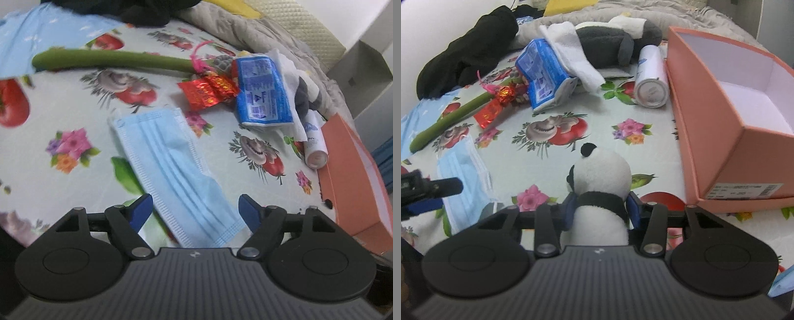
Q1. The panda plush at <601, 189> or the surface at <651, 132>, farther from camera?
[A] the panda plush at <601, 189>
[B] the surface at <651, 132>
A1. [B]

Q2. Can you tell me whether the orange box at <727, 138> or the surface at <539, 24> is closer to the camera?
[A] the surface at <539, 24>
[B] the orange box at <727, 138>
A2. [B]

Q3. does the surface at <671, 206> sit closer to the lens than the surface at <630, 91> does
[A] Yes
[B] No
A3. [A]

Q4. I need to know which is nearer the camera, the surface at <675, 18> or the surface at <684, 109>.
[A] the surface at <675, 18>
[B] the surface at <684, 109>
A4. [B]

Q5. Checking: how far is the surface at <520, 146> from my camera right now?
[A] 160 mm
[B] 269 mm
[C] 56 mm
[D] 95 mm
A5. [B]

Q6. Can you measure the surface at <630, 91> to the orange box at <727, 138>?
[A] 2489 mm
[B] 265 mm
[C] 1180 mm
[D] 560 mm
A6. [B]

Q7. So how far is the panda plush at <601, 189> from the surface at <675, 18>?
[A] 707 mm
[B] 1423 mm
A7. [A]

